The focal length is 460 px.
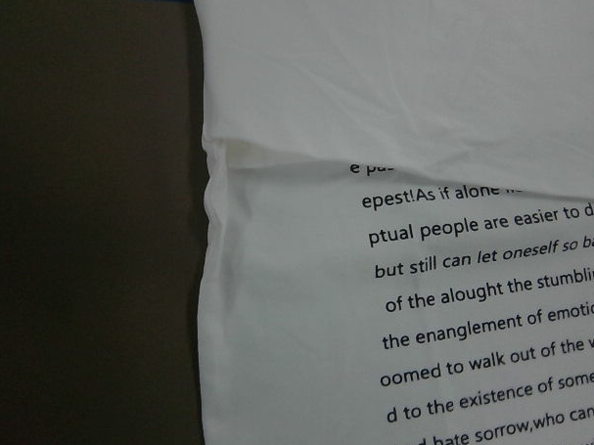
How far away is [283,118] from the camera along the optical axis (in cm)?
26.9

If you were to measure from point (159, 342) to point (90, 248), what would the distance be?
0.212 ft

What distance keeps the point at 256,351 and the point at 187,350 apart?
0.127 feet

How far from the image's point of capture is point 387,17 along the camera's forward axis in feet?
0.933

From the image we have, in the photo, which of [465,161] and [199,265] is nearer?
[199,265]

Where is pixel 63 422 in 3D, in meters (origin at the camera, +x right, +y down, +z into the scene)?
(-0.125, 0.106, 0.242)

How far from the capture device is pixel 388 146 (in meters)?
0.278

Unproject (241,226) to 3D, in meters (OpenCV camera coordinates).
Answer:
(-0.032, 0.002, 0.261)

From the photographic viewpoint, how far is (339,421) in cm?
25.9

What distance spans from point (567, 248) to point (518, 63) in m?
0.124

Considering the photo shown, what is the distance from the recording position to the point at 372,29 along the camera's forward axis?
0.282 meters

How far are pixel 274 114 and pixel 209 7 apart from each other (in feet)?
0.244

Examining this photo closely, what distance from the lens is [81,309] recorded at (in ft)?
0.814

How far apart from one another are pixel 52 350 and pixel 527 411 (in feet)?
0.906

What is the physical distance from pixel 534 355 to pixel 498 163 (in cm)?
12.1

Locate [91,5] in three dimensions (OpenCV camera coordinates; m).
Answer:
(-0.117, -0.124, 0.261)

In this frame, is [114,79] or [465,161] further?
[465,161]

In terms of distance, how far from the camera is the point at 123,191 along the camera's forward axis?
257 mm

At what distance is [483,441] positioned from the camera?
268mm

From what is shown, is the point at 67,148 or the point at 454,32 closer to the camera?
the point at 67,148

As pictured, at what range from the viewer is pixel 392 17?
0.285 meters
